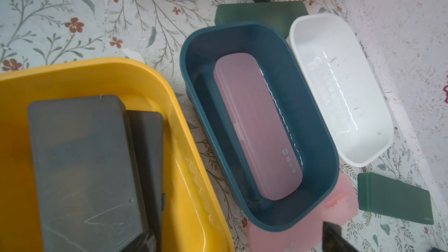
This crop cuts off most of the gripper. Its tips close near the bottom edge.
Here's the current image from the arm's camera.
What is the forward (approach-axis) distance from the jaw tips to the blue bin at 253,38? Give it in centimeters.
24.1 centimeters
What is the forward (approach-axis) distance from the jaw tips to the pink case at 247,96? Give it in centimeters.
20.4 centimeters
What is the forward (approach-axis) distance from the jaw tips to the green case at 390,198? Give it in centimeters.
20.2 centimeters
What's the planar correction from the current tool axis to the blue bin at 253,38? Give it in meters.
0.020 meters to the right and 0.102 meters up
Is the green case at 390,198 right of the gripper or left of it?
Right
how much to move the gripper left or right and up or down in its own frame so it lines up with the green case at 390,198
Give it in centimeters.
29.9 centimeters to the right and 15.9 centimeters down
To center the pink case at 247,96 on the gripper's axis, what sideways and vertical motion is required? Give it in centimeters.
1.0 centimeters to the right and 2.8 centimeters up
